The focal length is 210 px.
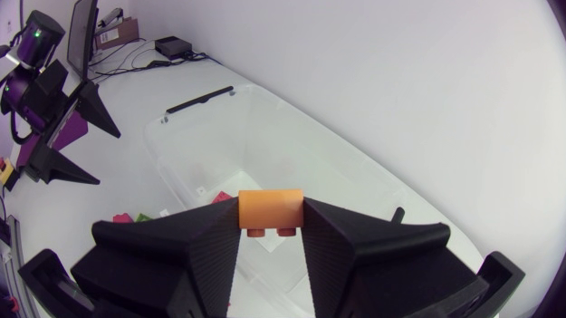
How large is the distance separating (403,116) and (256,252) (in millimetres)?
426

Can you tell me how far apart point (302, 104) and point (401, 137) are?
0.304 metres

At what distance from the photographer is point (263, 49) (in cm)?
59.6

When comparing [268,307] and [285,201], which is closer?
[285,201]

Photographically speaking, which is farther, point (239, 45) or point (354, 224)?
point (239, 45)

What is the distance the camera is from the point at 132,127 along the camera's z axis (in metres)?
0.432

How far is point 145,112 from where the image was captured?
1.574 feet

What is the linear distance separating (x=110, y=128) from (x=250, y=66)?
56.2cm

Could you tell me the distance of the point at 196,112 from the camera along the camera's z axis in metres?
0.254

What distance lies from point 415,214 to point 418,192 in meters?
0.093

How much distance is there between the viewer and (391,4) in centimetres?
30.1

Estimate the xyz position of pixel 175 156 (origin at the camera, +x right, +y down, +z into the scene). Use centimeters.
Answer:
(-15.2, -0.2, 26.4)

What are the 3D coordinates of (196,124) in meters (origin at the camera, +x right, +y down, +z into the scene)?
(-0.119, -0.047, 0.266)

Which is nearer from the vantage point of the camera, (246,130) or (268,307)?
(268,307)

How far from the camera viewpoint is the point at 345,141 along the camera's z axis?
21.68 inches

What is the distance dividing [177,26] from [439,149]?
4.238 ft

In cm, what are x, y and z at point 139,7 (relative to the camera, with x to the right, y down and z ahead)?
(-127.1, -133.6, 112.1)

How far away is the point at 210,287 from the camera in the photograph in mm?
52

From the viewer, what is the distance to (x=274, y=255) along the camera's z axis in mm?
307

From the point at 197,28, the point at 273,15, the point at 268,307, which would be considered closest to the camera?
the point at 268,307

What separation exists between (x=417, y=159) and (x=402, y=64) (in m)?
0.233

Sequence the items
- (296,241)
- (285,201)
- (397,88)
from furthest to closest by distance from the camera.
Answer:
(397,88) > (296,241) > (285,201)

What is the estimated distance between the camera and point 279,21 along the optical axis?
1.655 feet
